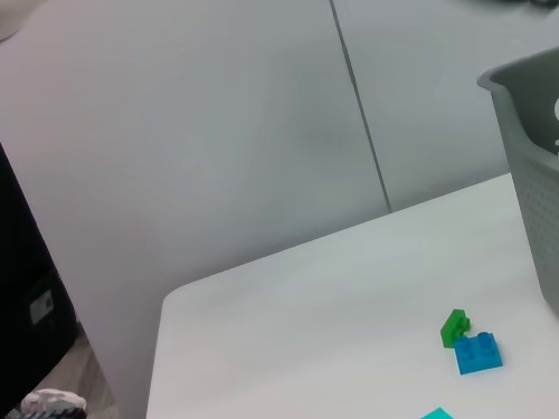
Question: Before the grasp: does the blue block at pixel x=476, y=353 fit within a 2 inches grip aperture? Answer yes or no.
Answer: yes

